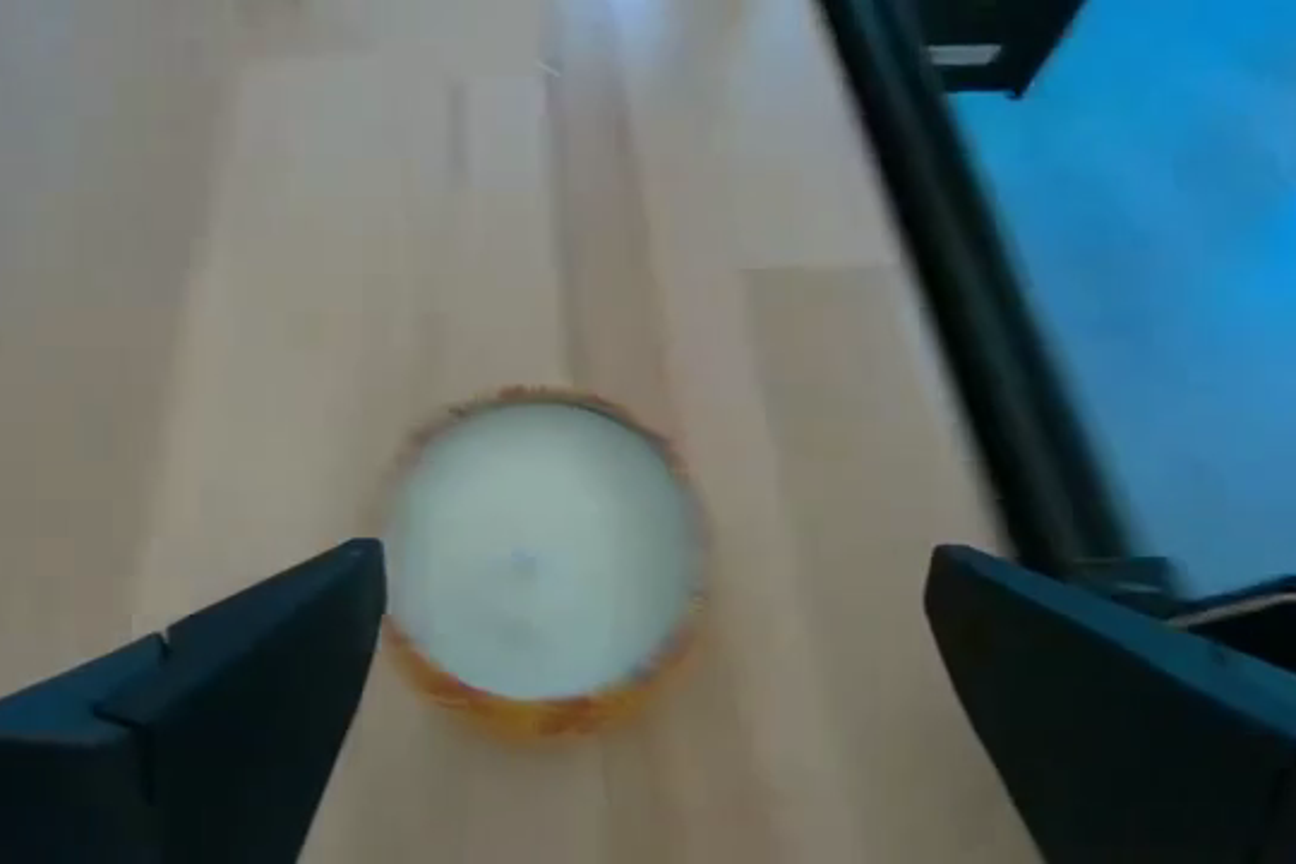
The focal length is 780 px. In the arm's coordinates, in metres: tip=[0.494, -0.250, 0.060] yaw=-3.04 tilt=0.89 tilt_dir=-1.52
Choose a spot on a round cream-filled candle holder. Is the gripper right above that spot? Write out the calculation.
Round cream-filled candle holder: at (538, 673)
Going straight down, the gripper lands at: (632, 626)
Gap right in the image ≈ -0.016 m
Gap up in the image ≈ -0.007 m
Image right, in the arm's axes = (cos(yaw), sin(yaw)) = (cos(-3.04), sin(-3.04)) = (-0.995, -0.101)
Image up, in the arm's axes = (-sin(yaw), cos(yaw)) = (0.101, -0.995)
Move = gap right × image right + gap up × image up = -0.016 × (-0.995, -0.101) + (-0.007) × (0.101, -0.995) = (0.015, 0.009) m
New position = tip + move = (0.494, -0.250) + (0.015, 0.009) = (0.509, -0.241) m
Distance to move = √(0.015² + 0.009²) = 0.017 m
Lined up (within 0.02 m)? 0.017 < 0.02, so yes
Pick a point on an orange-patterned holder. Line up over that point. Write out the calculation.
Orange-patterned holder: at (517, 718)
Going straight down, the gripper lands at: (632, 626)
Gap right in the image ≈ -0.020 m
Gap up in the image ≈ -0.014 m
Image right, in the arm's axes = (cos(yaw), sin(yaw)) = (cos(-3.04), sin(-3.04)) = (-0.995, -0.101)
Image up, in the arm's axes = (-sin(yaw), cos(yaw)) = (0.101, -0.995)
Move = gap right × image right + gap up × image up = -0.020 × (-0.995, -0.101) + (-0.014) × (0.101, -0.995) = (0.018, 0.016) m
New position = tip + move = (0.494, -0.250) + (0.018, 0.016) = (0.512, -0.234) m
Distance to move = √(0.018² + 0.016²) = 0.024 m
Lined up before moving (within 0.02 m)? 0.024 ≥ 0.02, so no
